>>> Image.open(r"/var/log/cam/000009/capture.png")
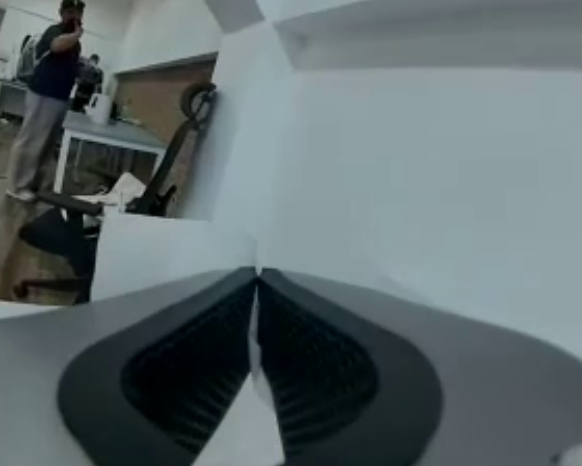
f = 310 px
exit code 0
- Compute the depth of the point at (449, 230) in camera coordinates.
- Approximately 2.6 ft.
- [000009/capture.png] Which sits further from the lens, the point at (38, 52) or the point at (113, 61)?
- The point at (113, 61) is farther.
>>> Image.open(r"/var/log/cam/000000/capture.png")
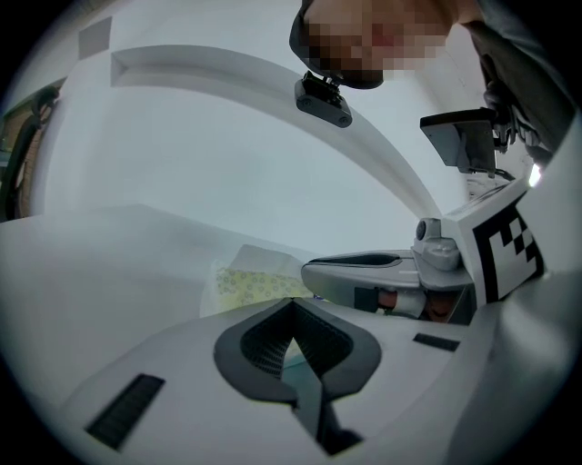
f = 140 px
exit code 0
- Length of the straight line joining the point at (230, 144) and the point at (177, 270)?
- roughly 2.0 ft
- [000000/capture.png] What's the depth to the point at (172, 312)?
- About 1.7 ft from the camera.
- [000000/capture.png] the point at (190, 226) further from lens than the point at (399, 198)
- No
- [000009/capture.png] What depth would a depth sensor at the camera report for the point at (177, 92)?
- 8.2 ft, roughly.
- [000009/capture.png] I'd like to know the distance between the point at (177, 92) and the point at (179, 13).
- My estimate is 2.5 ft.
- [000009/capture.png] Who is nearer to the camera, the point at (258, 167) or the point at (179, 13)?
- The point at (258, 167), by the look of it.
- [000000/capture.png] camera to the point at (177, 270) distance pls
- 1.7 ft from the camera.
